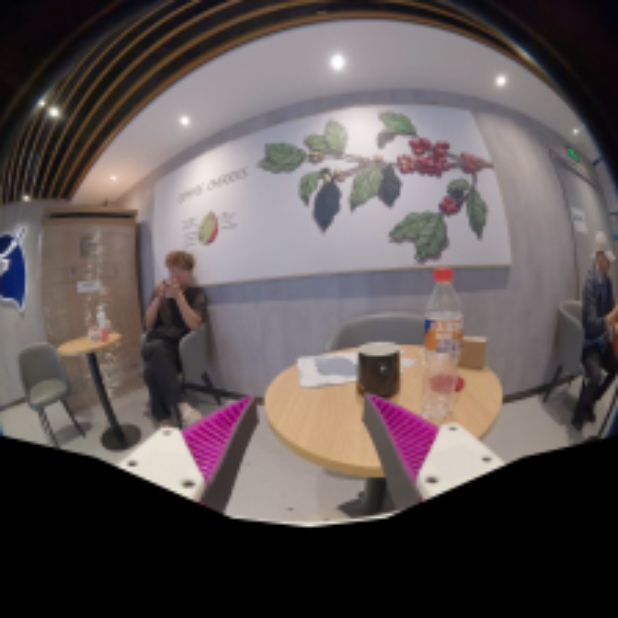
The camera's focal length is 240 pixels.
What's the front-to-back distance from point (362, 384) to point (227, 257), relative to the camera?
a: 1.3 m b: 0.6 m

a

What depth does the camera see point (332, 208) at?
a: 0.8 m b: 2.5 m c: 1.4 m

c

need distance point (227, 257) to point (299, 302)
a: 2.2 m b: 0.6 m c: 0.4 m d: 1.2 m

b

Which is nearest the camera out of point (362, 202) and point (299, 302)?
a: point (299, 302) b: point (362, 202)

b

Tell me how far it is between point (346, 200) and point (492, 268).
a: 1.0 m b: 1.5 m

a

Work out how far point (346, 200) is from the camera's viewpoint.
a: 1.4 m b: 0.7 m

a

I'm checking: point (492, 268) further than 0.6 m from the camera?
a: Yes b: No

a

